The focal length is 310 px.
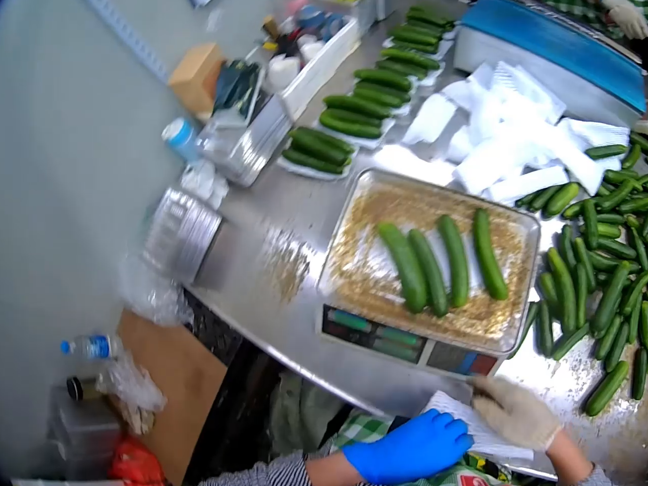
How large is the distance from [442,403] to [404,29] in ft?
3.005

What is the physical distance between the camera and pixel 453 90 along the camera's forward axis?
0.646m

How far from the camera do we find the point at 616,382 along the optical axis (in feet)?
1.190

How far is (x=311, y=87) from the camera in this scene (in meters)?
0.701

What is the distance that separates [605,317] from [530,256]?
0.797ft

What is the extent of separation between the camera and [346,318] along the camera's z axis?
50.7 centimetres

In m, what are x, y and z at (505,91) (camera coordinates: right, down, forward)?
(0.405, -0.365, 0.571)

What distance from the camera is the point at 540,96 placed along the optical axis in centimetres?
53.6

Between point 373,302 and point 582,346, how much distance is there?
458mm

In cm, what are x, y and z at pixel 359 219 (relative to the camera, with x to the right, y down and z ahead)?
(5.9, -4.0, 51.2)

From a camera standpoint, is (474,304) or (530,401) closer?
(530,401)

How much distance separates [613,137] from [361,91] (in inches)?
25.04

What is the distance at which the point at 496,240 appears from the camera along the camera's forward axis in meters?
0.451

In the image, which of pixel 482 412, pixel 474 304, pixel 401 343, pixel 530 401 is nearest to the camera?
pixel 530 401

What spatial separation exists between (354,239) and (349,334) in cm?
16.9

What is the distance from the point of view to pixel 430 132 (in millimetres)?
601

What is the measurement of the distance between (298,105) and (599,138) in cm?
73.9

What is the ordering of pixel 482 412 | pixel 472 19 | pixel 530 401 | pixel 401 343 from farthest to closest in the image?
pixel 472 19 → pixel 401 343 → pixel 482 412 → pixel 530 401

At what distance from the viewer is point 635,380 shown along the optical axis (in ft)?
1.195

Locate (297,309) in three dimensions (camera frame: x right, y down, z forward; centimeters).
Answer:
(-5.6, 13.1, 60.7)

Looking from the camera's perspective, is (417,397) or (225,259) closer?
(417,397)

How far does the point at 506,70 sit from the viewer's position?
21.73 inches
